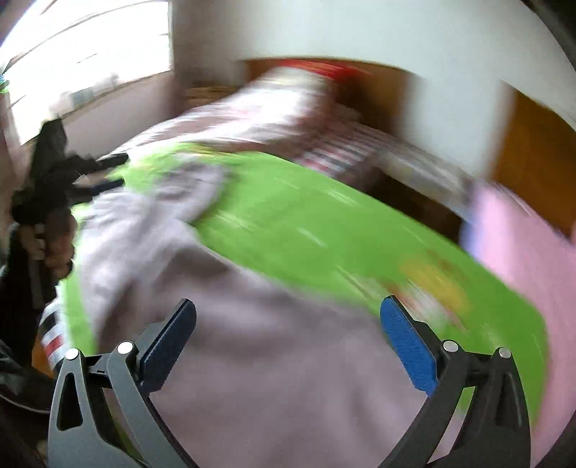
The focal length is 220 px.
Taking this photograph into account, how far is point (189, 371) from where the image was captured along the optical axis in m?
0.188

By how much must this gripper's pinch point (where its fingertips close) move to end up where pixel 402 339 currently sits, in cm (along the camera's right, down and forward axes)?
(5.0, 0.9, -4.5)

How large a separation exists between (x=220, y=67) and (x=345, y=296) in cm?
252.3

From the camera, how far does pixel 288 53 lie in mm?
1298

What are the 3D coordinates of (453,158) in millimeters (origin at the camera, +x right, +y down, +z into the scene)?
(996, -483, 1013)

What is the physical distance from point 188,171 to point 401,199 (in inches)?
38.90

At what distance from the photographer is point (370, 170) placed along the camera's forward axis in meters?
0.967

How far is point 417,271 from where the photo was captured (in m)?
0.280

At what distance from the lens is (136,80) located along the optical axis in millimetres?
1368

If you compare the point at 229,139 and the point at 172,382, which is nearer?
the point at 172,382

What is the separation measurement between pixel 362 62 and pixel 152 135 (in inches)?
52.38

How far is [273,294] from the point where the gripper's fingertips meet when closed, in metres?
0.126

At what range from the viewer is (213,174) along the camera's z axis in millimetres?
442

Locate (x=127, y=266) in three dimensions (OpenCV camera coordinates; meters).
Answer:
(-0.240, 0.041, 0.268)

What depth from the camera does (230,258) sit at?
0.959 ft

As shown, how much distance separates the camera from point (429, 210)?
3.079 ft

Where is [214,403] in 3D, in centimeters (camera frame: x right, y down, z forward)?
(-7.4, 16.2, 16.7)

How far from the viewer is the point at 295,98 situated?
3.313 feet

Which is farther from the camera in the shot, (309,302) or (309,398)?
(309,302)

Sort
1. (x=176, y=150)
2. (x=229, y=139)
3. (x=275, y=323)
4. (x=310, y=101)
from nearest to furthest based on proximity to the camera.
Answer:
(x=275, y=323) → (x=176, y=150) → (x=229, y=139) → (x=310, y=101)

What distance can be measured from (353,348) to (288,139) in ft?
3.068

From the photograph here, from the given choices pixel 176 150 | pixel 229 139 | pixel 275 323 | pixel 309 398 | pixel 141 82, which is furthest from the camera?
pixel 141 82

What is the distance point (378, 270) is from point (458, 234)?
3.077 ft

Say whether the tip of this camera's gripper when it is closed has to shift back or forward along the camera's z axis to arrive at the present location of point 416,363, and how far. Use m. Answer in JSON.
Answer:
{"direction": "back", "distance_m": 0.060}

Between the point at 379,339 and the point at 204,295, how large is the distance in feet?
0.675

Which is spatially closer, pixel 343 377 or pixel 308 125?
pixel 343 377

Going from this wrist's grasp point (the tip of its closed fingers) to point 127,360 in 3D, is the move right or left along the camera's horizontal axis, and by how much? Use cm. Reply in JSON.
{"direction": "left", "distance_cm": 5.7}
